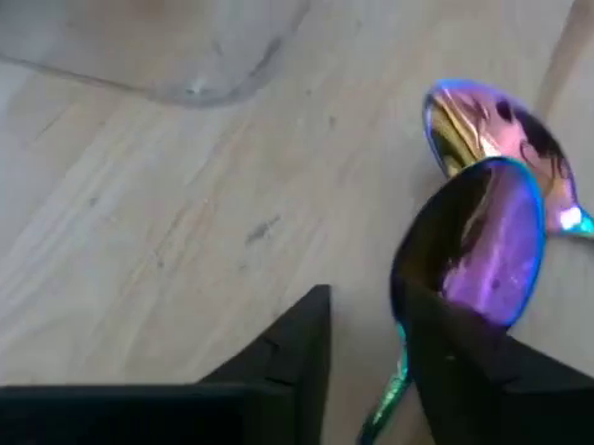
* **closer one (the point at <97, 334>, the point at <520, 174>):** point at <520, 174>
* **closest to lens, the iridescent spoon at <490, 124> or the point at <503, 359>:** point at <503, 359>
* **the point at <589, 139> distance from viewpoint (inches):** 4.4
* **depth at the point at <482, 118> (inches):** 4.1
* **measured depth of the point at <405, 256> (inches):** 3.9
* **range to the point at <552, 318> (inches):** 3.9
